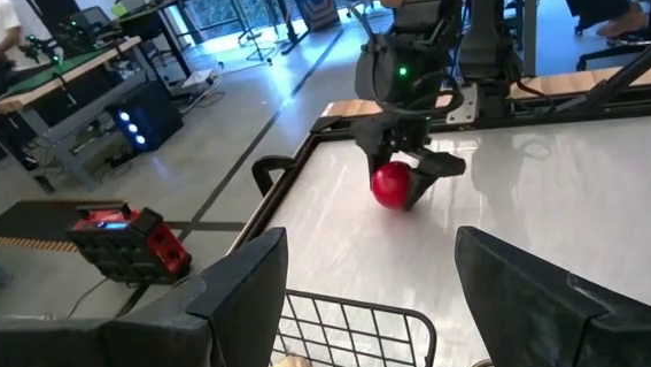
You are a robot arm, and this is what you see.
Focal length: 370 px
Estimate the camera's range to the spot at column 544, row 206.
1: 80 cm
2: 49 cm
2: 49 cm
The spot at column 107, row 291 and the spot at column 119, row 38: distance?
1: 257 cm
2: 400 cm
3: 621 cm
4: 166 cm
1: 257 cm
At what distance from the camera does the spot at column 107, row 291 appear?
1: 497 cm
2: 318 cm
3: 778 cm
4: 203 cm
4: 203 cm
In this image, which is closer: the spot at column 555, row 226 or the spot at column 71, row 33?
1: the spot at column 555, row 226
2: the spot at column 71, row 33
1: the spot at column 555, row 226
